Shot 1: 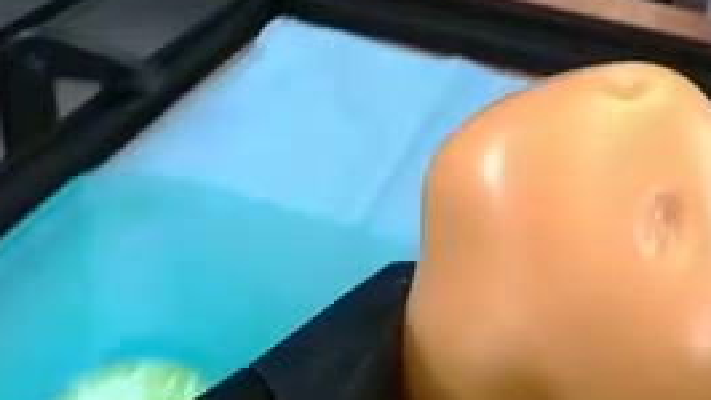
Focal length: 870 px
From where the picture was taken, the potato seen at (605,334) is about 73 mm away.
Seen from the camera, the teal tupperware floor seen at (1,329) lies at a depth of 284 mm.
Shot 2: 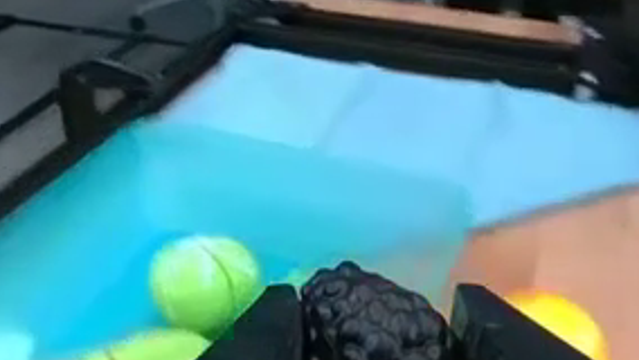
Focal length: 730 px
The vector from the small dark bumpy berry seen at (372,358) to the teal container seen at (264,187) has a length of 301 mm.
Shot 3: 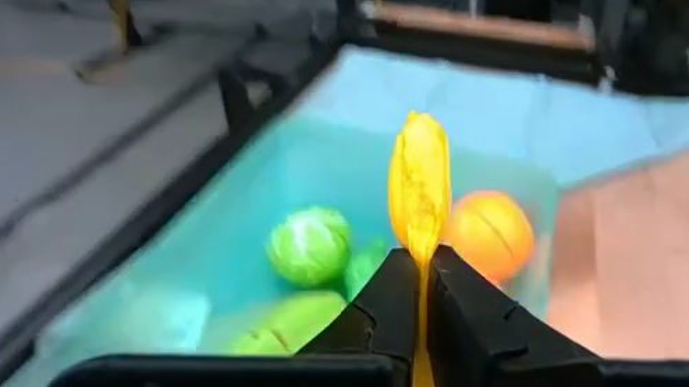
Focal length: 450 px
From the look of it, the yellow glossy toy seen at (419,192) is 95 mm from the camera.
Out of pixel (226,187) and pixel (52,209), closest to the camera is pixel (226,187).
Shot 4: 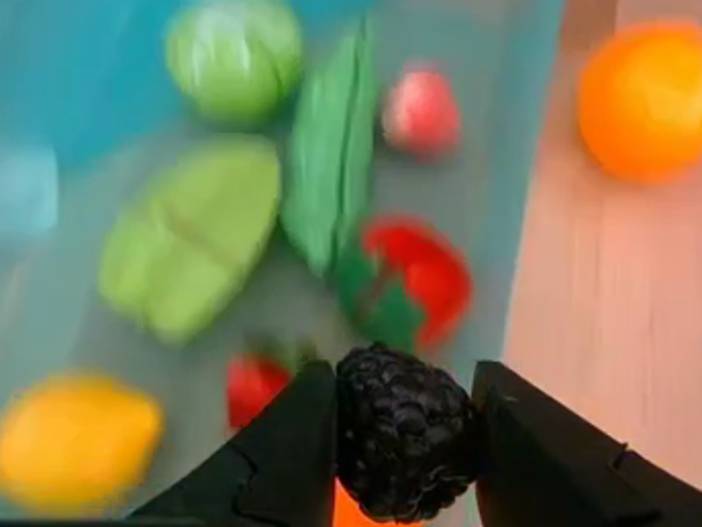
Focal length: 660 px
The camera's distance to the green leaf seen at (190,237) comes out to 214 mm.
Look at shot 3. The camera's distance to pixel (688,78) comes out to 440 mm.
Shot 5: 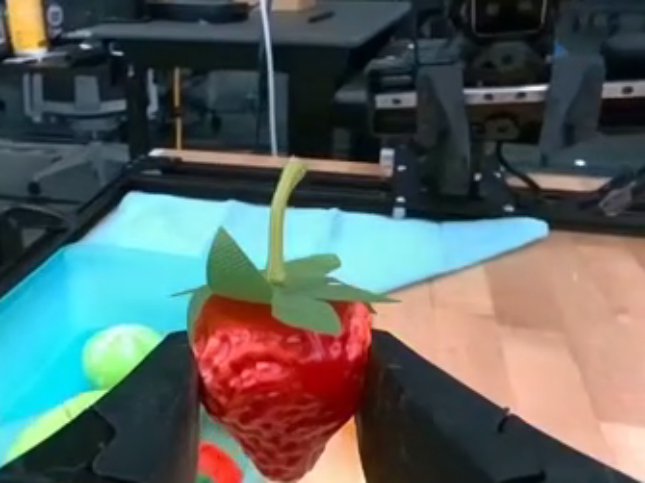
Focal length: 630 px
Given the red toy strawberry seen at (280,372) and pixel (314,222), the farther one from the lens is pixel (314,222).
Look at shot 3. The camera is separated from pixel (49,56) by 2592 mm.
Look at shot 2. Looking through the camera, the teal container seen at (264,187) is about 393 mm away.
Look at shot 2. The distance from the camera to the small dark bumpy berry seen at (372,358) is 94 mm.
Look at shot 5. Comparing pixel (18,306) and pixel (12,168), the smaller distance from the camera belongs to pixel (18,306).
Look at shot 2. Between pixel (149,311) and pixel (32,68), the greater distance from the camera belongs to pixel (32,68).
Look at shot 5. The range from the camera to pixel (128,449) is 63 mm.
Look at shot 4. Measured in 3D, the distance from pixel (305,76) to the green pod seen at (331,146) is 35 mm.
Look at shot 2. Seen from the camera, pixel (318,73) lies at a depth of 623 mm.
